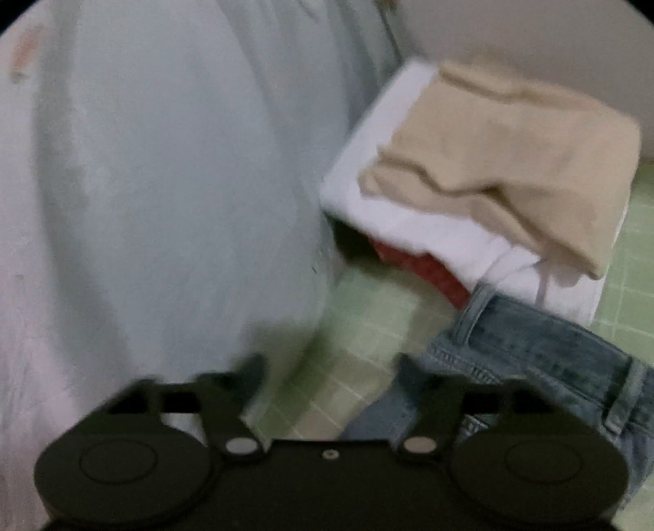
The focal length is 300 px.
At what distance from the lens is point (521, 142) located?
0.647 ft

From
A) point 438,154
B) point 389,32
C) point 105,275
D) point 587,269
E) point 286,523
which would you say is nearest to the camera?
point 286,523

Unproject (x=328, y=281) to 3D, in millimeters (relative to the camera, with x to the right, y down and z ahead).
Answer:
(-8, -3, 404)

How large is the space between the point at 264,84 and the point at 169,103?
0.322ft

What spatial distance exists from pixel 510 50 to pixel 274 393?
51.9 centimetres

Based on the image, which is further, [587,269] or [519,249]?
[519,249]

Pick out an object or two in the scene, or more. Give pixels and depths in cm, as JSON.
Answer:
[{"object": "green grid mat", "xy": [367, 318], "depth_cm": 36.1}]

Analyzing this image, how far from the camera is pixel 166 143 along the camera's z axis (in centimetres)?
19.9

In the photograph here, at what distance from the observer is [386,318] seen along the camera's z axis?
34.2 centimetres

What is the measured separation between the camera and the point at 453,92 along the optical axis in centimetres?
26.1

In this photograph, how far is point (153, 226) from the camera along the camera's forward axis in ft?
0.685

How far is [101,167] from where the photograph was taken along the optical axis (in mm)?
167

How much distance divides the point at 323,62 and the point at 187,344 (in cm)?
33.6

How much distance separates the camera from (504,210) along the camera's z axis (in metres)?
0.205

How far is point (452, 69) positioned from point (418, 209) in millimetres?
182

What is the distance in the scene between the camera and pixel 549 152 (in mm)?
178

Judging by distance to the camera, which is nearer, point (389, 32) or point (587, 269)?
point (587, 269)

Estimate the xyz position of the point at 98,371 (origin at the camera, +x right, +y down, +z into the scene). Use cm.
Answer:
(-19.6, 7.4, 18.9)
